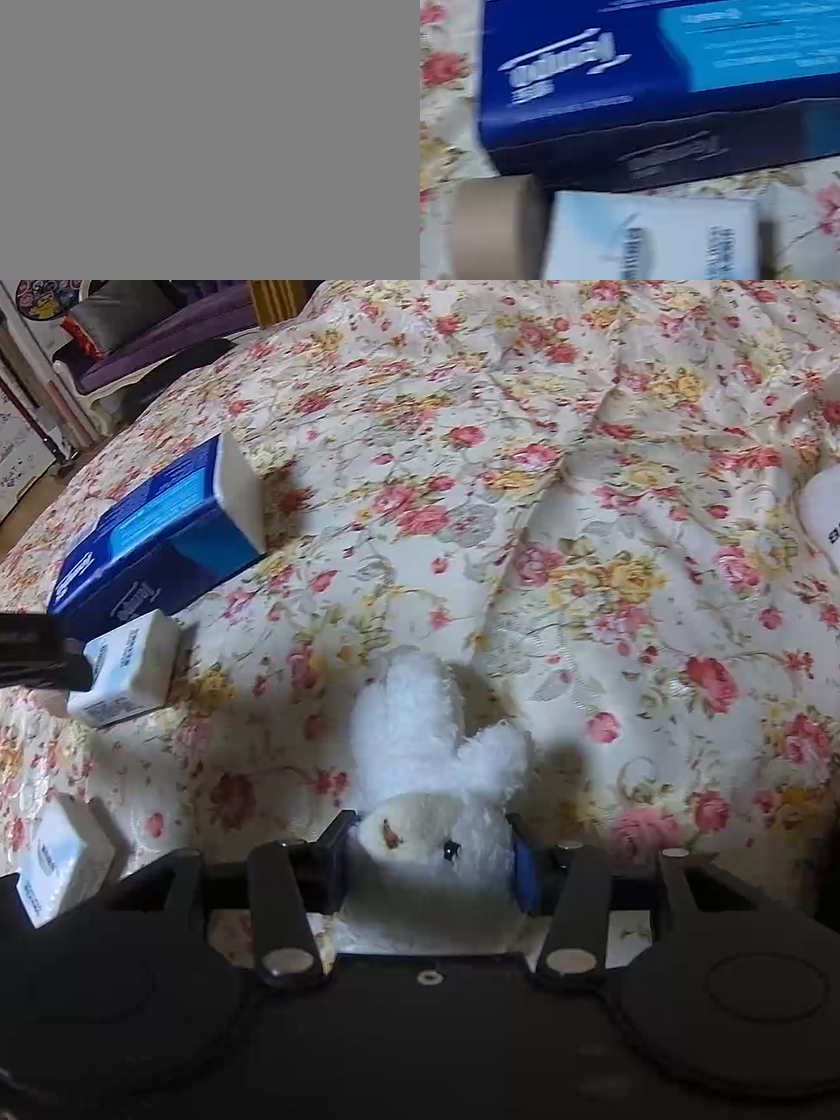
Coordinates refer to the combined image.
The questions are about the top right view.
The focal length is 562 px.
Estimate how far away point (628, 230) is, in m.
0.18
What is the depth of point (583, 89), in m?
0.18
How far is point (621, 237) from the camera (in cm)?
17.9
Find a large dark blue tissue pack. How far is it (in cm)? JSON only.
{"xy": [679, 42], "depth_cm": 18.5}
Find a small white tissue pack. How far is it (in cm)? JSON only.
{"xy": [651, 268], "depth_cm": 17.5}
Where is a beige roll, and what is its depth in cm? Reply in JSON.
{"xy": [489, 250], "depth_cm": 18.1}
